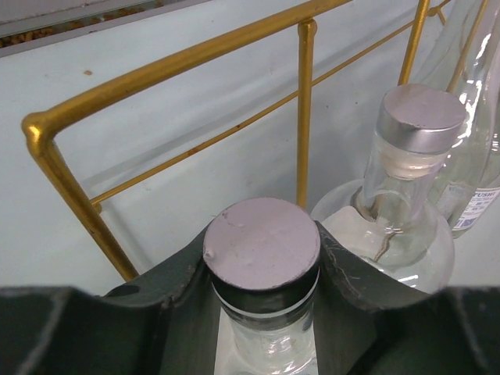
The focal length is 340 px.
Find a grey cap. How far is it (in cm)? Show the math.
Pixel: (423, 112)
Opposite edges: (381, 107), (459, 131)
Apparent size = √((459 − 381)² + (131 − 107)²) = 82 px
Actual size ≈ 3.1 cm
Depth = focal length × actual size ÷ apparent size = 340 × 3.1 ÷ 82 = 12.9 cm
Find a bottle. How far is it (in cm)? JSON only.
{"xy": [375, 212], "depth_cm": 17.9}
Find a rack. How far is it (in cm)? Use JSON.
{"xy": [46, 123], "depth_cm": 7.1}
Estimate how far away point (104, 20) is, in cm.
31.9
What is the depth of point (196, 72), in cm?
30.7
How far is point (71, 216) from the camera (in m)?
0.25
